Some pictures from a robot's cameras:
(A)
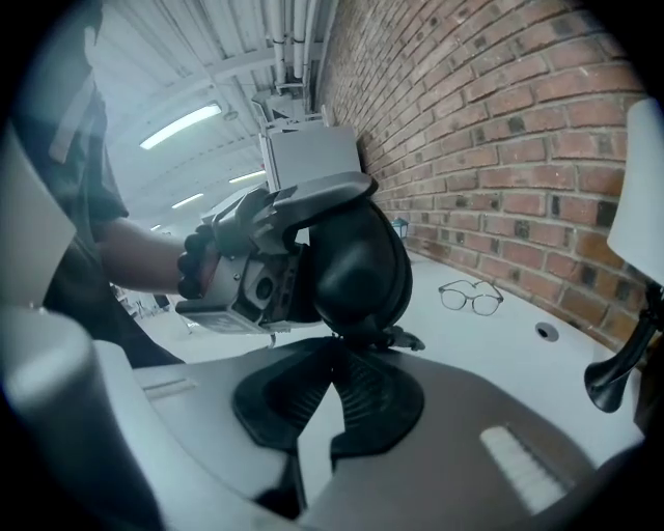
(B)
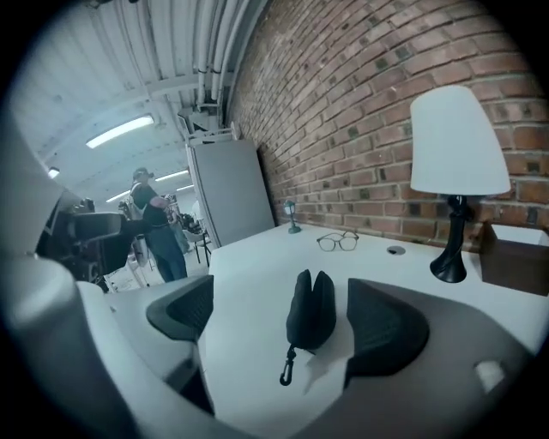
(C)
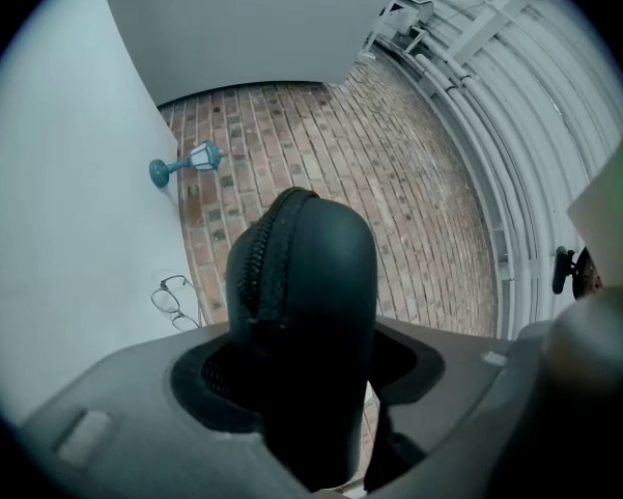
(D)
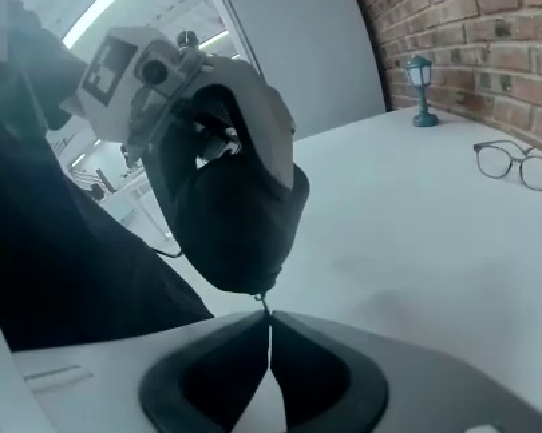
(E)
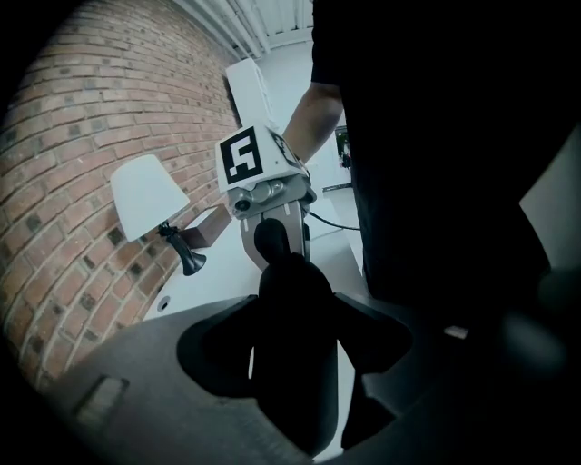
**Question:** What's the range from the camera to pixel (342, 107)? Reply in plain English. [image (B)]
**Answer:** Somewhere near 37.4 centimetres.

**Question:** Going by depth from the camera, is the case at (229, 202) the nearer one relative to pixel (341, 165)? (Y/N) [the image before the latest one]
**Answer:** Y

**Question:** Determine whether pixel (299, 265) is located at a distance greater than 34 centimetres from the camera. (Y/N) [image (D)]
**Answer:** N

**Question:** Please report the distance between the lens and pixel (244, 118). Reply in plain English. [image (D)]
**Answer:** 10.3 centimetres from the camera.

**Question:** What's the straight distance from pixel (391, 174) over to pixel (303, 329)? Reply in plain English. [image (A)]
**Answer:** About 76.9 centimetres apart.

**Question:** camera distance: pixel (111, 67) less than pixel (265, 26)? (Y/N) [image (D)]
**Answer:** Y

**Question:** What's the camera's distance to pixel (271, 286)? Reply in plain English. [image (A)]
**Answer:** Looks like 12.9 centimetres.

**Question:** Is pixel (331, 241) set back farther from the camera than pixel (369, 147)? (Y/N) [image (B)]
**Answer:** Y

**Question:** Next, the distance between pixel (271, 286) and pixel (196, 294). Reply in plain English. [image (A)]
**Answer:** My estimate is 6.8 centimetres.

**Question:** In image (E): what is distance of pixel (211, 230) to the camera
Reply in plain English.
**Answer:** Estimated at 49.8 centimetres.

